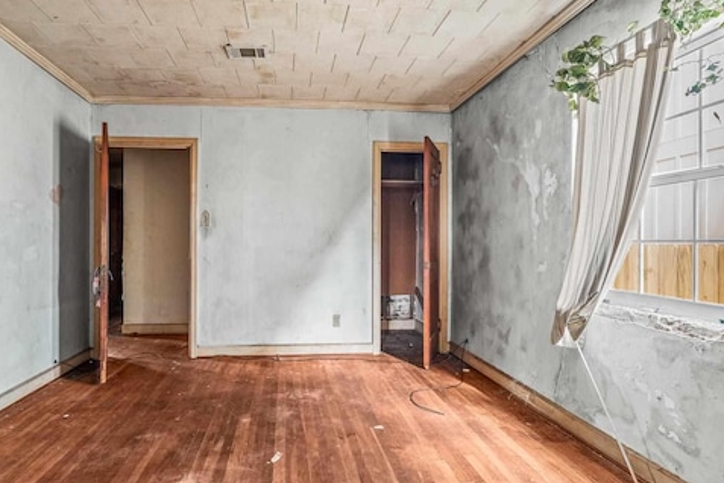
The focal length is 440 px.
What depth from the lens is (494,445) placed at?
106 inches

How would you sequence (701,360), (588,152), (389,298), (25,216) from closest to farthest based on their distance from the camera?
(701,360) < (588,152) < (25,216) < (389,298)

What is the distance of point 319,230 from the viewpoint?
183 inches

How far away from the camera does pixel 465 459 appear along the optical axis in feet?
8.21

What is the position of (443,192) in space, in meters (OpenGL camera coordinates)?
(0.87, 0.54, -4.89)

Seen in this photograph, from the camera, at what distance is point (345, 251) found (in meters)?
4.70

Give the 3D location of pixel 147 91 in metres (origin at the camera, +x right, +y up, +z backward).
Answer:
(-2.11, 1.47, -4.14)

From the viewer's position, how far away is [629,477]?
93.3 inches

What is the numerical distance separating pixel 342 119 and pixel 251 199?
1.29m

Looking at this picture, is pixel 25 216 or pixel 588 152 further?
pixel 25 216

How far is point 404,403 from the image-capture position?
3341 mm

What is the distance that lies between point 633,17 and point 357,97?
255cm

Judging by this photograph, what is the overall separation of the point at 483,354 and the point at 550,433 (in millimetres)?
1247

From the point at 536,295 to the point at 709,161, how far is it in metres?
1.39

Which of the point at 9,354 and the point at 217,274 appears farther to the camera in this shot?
the point at 217,274

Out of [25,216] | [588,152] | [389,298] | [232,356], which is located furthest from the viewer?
[389,298]

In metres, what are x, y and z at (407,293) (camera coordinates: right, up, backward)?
(0.58, -0.70, -5.95)

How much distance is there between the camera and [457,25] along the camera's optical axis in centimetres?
303

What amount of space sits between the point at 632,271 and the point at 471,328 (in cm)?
193

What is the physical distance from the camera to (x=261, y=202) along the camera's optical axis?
455 cm

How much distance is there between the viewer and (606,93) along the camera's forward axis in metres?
2.48

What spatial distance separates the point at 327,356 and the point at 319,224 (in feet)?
4.56

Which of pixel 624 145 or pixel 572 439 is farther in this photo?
pixel 572 439
